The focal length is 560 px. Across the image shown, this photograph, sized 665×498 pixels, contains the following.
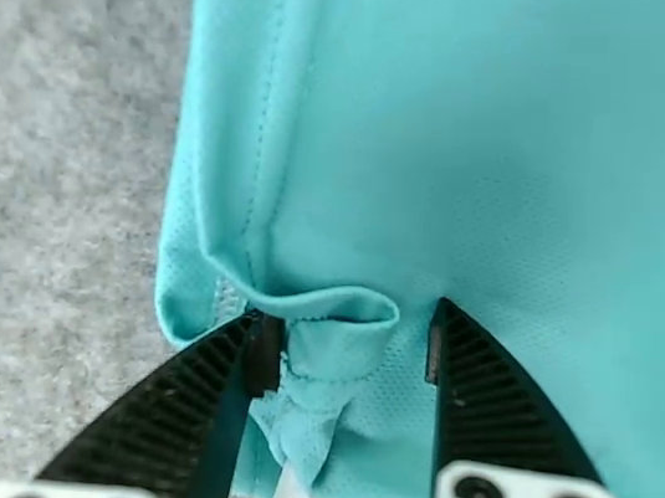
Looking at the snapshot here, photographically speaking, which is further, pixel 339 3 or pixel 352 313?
pixel 352 313

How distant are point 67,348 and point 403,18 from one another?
0.319ft

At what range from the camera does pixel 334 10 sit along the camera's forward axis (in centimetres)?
8.8

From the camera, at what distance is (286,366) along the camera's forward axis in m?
0.125

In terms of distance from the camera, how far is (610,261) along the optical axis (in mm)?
115

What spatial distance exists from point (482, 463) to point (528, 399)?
1.8cm

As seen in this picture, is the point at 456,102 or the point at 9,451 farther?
the point at 9,451

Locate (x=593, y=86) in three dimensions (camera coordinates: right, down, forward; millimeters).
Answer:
(43, -27, 96)

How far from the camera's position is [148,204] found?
0.104 m

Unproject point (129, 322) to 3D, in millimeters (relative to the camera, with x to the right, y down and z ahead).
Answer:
(-44, 16, 120)

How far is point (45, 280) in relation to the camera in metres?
0.113

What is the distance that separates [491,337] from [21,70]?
0.095 meters

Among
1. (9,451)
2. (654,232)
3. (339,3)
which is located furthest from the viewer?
(9,451)

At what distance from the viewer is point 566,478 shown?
0.257 ft

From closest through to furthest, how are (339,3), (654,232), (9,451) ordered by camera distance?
(339,3) → (654,232) → (9,451)

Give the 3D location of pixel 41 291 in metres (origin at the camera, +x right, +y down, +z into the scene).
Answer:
(-0.060, 0.009, 0.115)

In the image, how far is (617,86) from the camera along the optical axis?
0.315 feet

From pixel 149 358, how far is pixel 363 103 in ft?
0.242

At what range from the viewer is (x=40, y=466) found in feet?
0.477

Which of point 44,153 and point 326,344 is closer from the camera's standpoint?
point 44,153

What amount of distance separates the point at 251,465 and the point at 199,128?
0.091 metres

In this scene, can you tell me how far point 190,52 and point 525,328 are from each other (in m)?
0.087

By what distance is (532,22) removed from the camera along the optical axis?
90 millimetres
